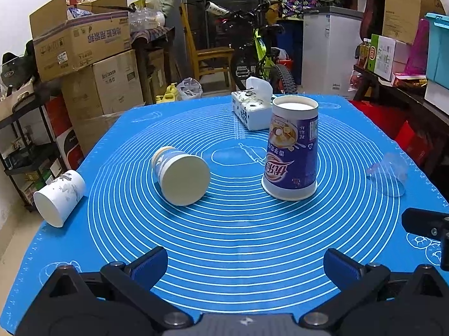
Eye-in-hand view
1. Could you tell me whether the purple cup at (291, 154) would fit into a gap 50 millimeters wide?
No
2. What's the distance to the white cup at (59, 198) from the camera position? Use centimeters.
About 26.1 centimeters
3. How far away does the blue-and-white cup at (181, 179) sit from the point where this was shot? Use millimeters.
About 288 millimeters
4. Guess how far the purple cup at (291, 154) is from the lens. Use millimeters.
About 277 millimeters
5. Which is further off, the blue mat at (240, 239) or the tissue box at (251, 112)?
The tissue box
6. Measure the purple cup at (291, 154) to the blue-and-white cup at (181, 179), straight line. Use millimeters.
About 138 millimeters
